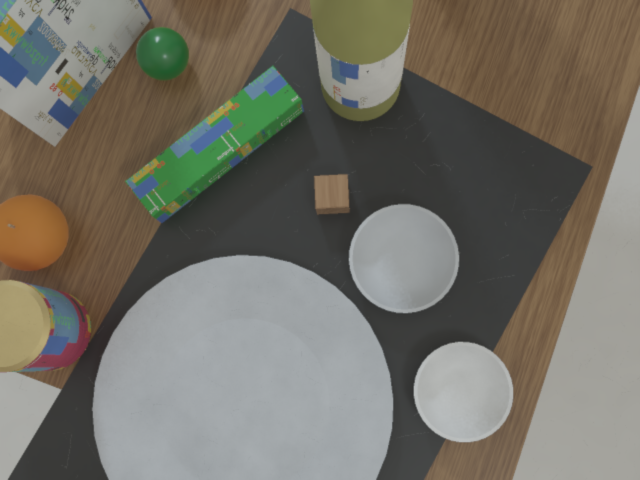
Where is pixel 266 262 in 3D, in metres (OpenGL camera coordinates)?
(-0.049, -0.021, -0.743)

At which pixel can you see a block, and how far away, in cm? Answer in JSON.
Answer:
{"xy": [331, 194], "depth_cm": 73.8}

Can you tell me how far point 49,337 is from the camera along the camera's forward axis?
2.155 feet

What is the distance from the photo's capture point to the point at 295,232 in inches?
30.11

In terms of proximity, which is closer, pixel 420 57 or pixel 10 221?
pixel 10 221

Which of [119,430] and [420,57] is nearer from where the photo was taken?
[119,430]

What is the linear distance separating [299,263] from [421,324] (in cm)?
12.6

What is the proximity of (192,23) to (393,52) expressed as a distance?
0.260 meters

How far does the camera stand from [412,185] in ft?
2.514

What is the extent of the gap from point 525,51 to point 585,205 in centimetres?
15.9

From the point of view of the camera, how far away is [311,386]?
739 millimetres

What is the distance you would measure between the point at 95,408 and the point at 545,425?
1008 millimetres

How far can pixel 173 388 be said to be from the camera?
745 mm

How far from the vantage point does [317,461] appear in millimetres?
728

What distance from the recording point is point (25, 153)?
79.0 cm

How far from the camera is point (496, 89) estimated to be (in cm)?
77.7

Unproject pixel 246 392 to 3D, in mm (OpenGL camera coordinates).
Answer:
(-67, -139, -741)

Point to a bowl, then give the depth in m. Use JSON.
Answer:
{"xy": [463, 392], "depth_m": 0.732}
